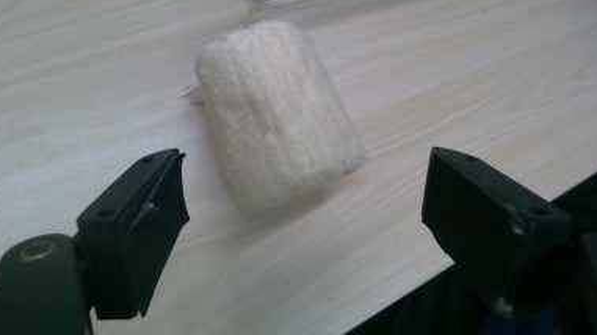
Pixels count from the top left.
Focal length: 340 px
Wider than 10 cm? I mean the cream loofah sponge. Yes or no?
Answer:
no
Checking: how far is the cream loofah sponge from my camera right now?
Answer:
roughly 13.8 cm
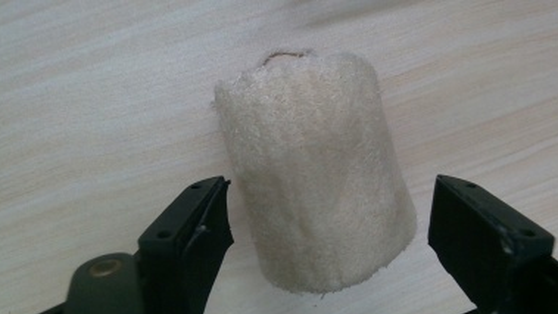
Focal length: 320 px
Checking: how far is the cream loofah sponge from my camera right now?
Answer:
roughly 9.9 cm
